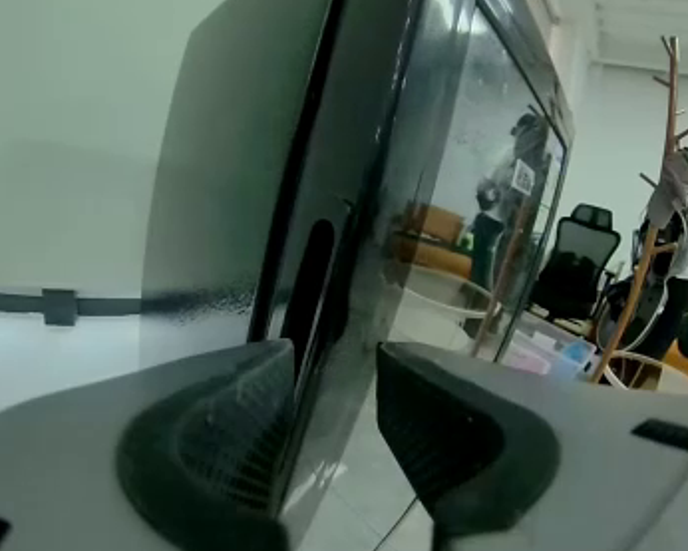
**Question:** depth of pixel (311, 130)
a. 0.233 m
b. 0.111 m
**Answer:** b. 0.111 m

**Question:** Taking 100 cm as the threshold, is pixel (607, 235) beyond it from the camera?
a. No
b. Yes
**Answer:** b. Yes

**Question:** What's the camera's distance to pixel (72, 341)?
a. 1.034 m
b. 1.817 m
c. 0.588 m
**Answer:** c. 0.588 m

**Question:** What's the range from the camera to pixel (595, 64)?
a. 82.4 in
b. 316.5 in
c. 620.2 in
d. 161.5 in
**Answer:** a. 82.4 in

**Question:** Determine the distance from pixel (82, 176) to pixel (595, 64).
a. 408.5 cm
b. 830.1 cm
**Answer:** a. 408.5 cm

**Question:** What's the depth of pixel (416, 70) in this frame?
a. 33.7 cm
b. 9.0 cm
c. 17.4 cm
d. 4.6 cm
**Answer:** b. 9.0 cm

